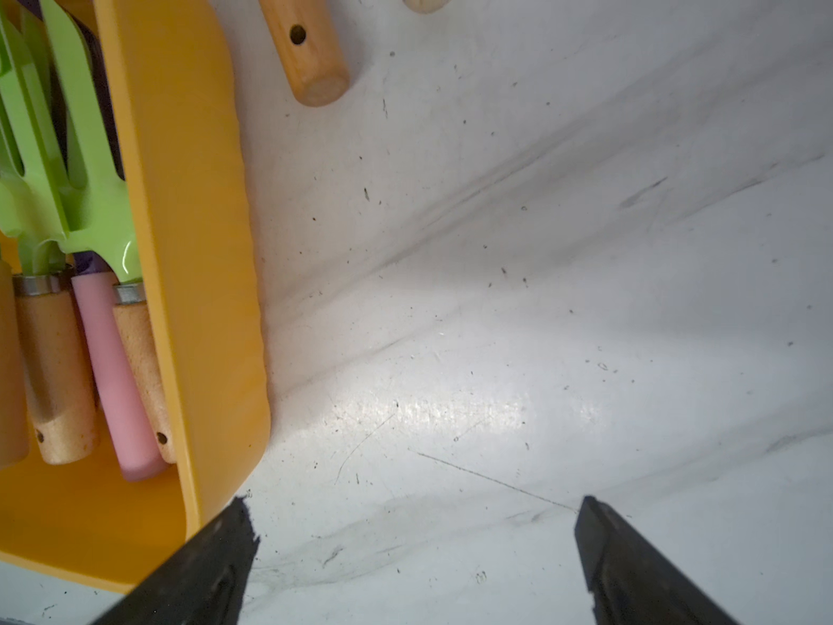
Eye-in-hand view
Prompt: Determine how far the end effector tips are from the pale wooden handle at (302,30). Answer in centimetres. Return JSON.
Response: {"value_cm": 15.2}

